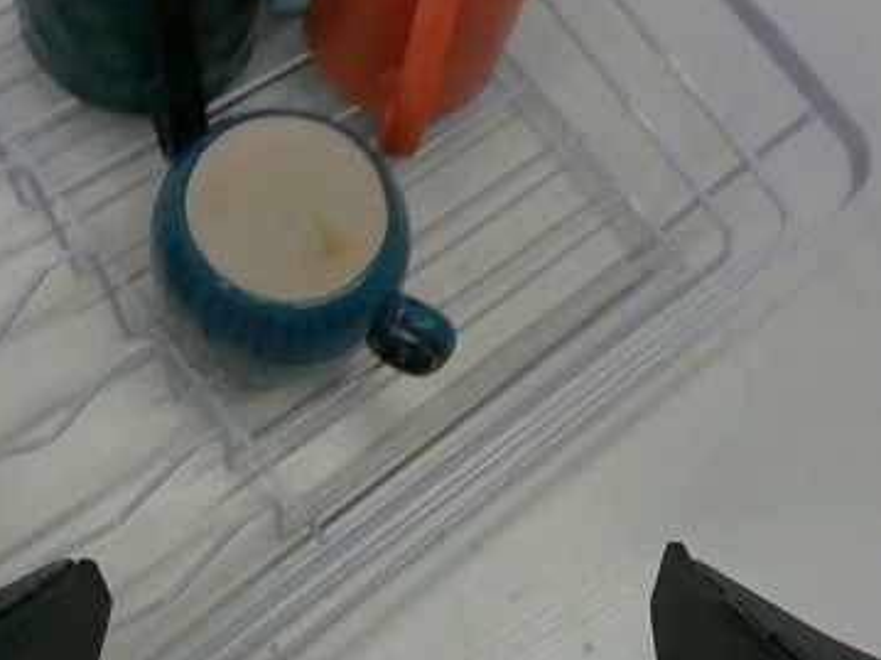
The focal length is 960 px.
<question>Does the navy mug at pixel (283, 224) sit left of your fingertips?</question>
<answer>Yes.</answer>
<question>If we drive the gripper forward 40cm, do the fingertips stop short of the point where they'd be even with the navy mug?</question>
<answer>No.</answer>
